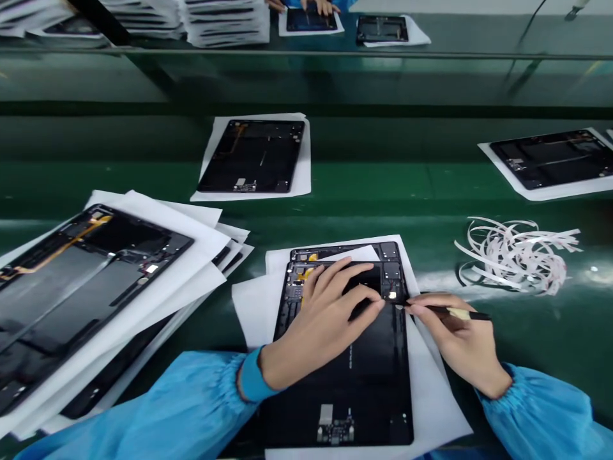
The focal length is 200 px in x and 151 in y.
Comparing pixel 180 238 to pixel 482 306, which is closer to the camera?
pixel 482 306

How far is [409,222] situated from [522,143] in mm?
350

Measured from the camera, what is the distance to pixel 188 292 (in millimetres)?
289

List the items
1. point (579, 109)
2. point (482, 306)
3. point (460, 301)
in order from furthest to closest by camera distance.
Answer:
1. point (579, 109)
2. point (482, 306)
3. point (460, 301)

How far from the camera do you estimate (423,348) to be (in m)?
0.20

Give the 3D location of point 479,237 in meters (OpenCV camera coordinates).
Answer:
(0.273, 0.017, 0.254)

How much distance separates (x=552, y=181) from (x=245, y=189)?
1.835ft

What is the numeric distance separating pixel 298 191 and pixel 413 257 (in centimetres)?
23.9

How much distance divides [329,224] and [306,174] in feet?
0.45

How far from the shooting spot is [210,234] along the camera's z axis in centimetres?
30.9

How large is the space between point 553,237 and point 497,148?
272mm

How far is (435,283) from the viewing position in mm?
240

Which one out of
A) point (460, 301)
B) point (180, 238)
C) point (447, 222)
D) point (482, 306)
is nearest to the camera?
point (460, 301)

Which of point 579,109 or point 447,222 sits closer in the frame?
point 447,222

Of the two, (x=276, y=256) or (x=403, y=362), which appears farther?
(x=276, y=256)

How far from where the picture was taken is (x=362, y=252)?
28.0 cm

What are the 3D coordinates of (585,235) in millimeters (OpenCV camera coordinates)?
(426, 11, 193)

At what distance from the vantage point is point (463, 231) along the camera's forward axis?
25.3 centimetres

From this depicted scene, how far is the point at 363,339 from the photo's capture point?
0.23 metres

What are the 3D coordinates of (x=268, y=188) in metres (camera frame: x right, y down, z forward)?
(-0.060, -0.096, 0.384)

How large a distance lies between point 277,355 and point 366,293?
0.360ft

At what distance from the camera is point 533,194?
9.48 inches

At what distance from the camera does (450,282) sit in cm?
23.5
